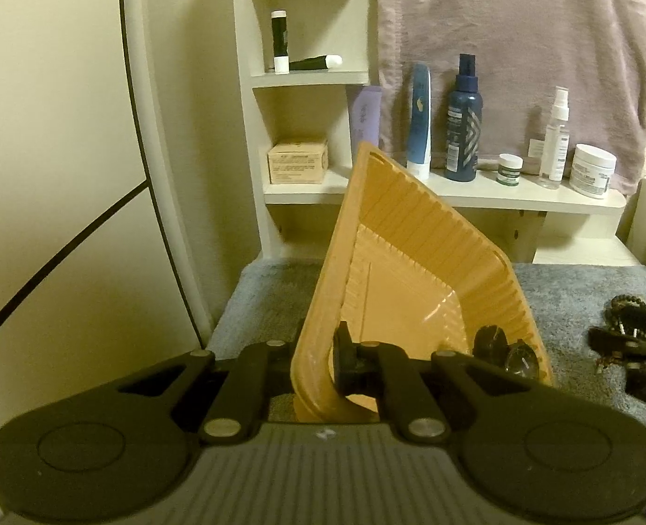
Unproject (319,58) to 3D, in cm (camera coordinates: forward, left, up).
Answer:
(32.6, 0.4, 21.7)

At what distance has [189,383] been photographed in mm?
72

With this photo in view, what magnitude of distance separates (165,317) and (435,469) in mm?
525

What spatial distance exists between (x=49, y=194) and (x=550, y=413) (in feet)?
1.282

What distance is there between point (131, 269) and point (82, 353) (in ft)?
0.445

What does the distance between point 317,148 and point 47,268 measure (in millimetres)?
328

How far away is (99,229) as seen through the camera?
0.343m

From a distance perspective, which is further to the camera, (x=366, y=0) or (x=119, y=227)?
(x=119, y=227)

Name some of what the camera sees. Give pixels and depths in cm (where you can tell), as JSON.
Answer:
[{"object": "grey carpet", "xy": [259, 302], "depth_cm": 37.4}, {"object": "orange tray", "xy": [408, 255], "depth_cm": 36.7}, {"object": "sunglasses", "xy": [518, 359]}]

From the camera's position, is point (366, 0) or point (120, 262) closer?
point (366, 0)

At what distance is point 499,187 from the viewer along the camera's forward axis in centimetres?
38.0

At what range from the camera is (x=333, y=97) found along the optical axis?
0.403 meters

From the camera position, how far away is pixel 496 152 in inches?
15.75

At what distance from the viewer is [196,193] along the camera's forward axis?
1.659 feet

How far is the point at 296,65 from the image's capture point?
1.103ft

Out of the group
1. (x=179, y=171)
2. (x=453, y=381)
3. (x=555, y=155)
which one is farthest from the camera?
(x=179, y=171)

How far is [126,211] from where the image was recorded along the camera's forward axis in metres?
0.392

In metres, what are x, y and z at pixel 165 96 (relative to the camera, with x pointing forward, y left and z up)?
(0.419, 0.227, 0.234)
